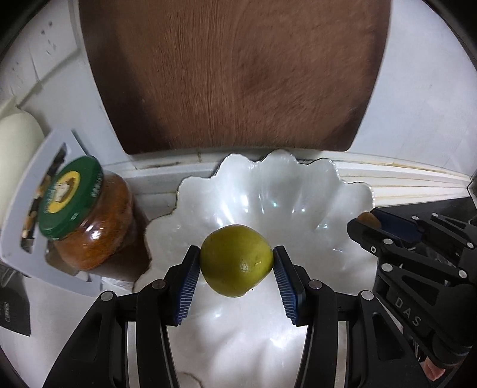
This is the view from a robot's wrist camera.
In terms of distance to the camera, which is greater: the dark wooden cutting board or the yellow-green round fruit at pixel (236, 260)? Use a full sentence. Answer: Seen from the camera, of the dark wooden cutting board and the yellow-green round fruit at pixel (236, 260) the further one is the dark wooden cutting board.
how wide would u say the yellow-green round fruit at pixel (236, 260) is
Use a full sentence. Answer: Side to side, the width of the yellow-green round fruit at pixel (236, 260) is about 4.3 cm.
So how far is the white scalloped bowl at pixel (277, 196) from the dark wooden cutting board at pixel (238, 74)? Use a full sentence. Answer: Between the white scalloped bowl and the dark wooden cutting board, the distance is 15.8 cm.
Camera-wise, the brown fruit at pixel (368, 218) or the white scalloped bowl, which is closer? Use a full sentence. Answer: Looking at the brown fruit at pixel (368, 218) and the white scalloped bowl, the camera sits closer to the brown fruit.
